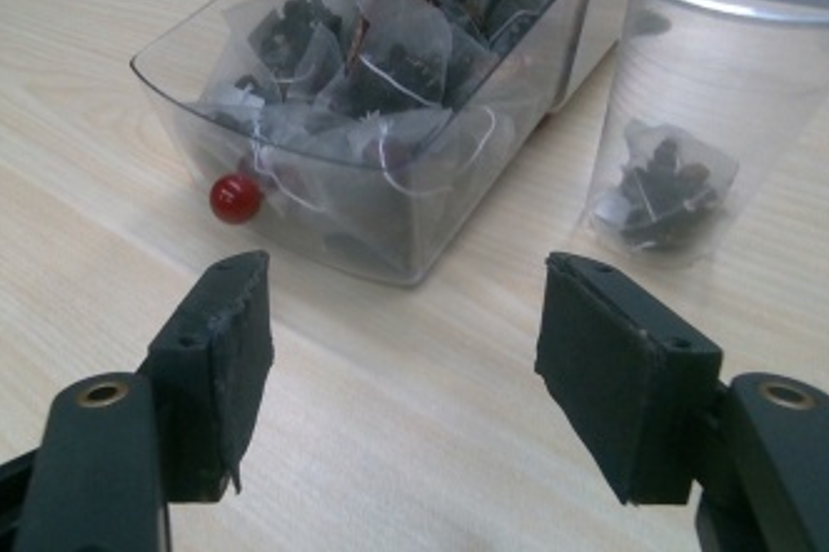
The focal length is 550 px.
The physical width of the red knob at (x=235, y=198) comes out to 0.018 m.
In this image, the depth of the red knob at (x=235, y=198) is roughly 0.182 m.
